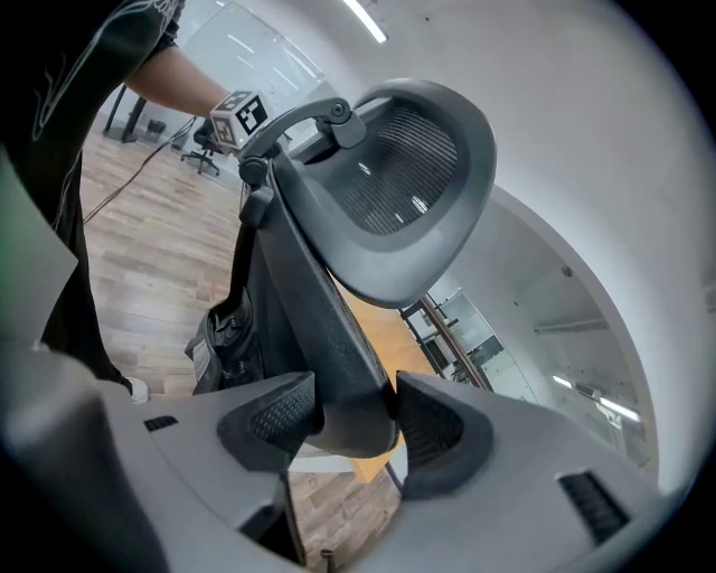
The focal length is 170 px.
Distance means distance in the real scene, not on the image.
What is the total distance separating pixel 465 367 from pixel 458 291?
19.949 feet

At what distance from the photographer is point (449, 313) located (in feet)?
19.583

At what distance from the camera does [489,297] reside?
4668 millimetres

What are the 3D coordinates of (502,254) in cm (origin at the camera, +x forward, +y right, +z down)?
(328.1, 343.1, -79.0)

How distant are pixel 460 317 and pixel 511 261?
10.514 feet

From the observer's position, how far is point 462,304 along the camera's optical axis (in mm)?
5918

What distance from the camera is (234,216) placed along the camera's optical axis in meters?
1.804

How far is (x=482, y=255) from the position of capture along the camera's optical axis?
4.115 meters

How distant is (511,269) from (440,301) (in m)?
3.176

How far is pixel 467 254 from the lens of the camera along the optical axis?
4.754 m

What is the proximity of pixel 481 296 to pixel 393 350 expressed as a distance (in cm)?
583.8

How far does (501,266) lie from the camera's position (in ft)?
11.847

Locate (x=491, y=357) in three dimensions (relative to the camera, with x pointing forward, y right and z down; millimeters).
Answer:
(4838, 4703, 2474)

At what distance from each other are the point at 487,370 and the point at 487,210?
517.1 cm

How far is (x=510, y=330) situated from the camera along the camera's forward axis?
4167 millimetres

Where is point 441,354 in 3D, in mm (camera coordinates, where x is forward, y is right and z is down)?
(5335, 2873, 2316)

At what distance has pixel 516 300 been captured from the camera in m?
3.591

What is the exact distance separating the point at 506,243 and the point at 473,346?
397.3 cm
